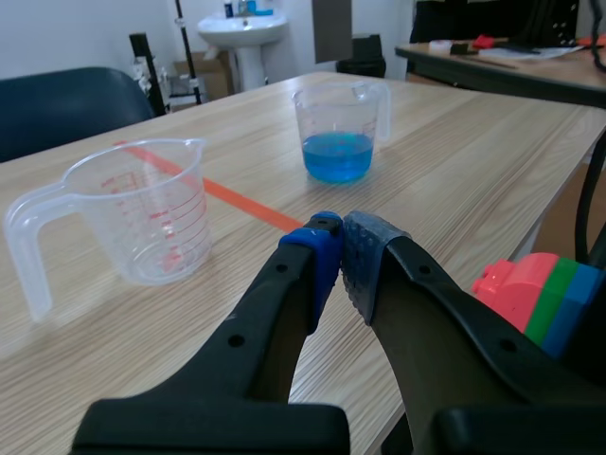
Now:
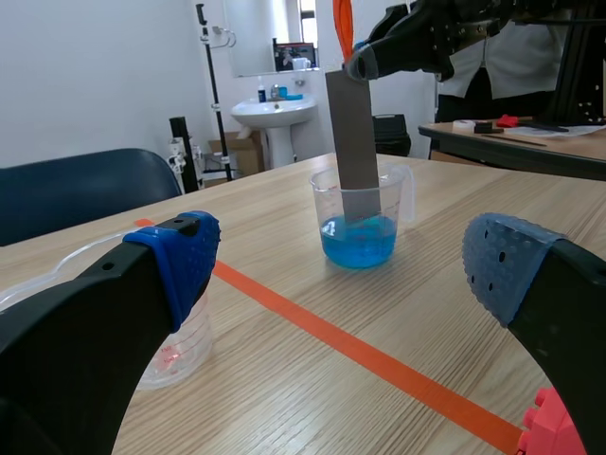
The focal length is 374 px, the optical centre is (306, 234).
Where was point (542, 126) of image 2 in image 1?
[516, 48]
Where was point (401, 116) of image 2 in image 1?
[377, 36]
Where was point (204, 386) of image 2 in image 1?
[207, 280]
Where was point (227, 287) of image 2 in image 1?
[218, 201]
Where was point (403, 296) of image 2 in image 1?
[379, 205]
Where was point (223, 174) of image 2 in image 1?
[192, 99]
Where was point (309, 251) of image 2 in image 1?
[291, 168]
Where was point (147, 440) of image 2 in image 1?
[165, 321]
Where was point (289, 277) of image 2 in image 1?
[274, 191]
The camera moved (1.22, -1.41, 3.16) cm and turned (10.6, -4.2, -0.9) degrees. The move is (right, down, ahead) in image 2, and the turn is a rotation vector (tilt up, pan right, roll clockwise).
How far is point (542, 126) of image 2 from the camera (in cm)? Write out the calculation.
Same point in image 1: (516, 48)
Lens distortion: small
Without the rotation = (516, 48) rotated by (-10.6, 4.2, 0.9) degrees = (539, 125)
Parallax in x = 539 - 542 = -3 px, too small to triangulate
Depth: about 94.4 cm
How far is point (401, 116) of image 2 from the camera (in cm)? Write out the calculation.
Same point in image 1: (377, 36)
Lens distortion: small
Without the rotation = (377, 36) rotated by (-10.6, 4.2, 0.9) degrees = (402, 116)
Parallax in x = 402 - 401 = 1 px, too small to triangulate
Depth: about 216.1 cm
